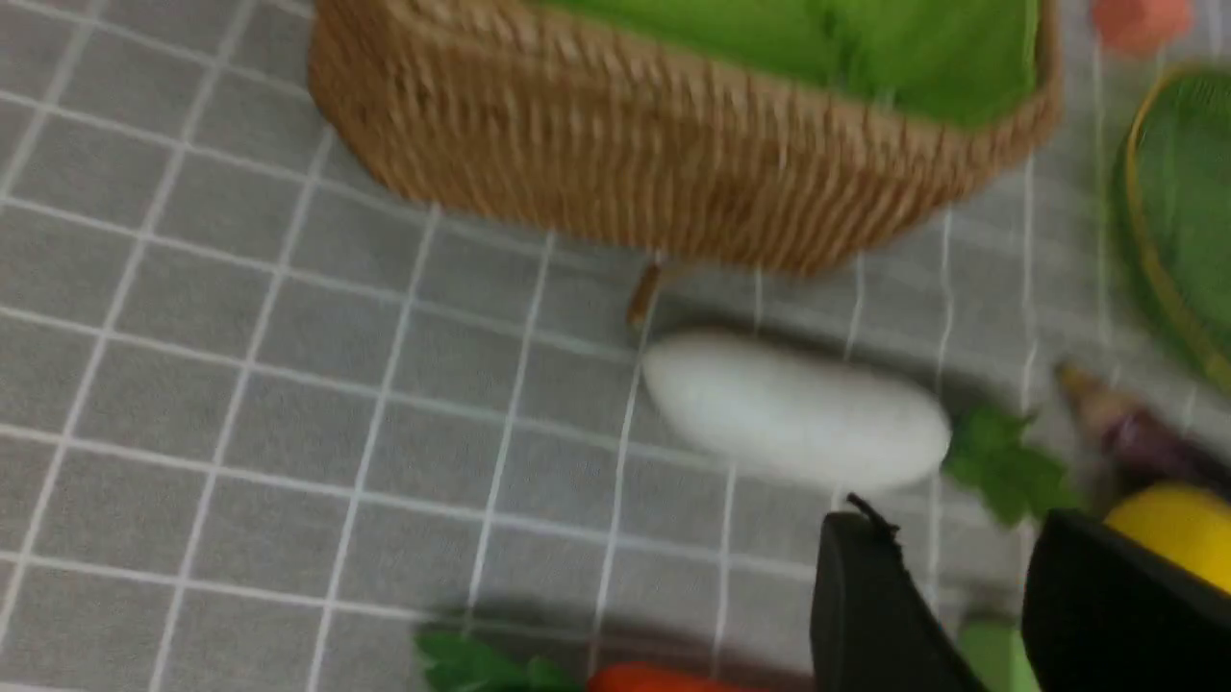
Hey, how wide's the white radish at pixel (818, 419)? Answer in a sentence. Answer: Side to side, the width of the white radish at pixel (818, 419) is about 5.3 centimetres.
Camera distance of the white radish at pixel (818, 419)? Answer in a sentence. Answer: The white radish at pixel (818, 419) lies at roughly 34.9 centimetres from the camera.
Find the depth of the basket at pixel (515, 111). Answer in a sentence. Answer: The z-distance from the camera to the basket at pixel (515, 111) is 29.0 centimetres.
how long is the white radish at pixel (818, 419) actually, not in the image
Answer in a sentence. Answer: The maximum extent of the white radish at pixel (818, 419) is roughly 13.1 centimetres.
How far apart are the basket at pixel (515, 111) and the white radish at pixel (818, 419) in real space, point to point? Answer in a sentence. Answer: The distance separating the basket at pixel (515, 111) and the white radish at pixel (818, 419) is roughly 16.8 centimetres.
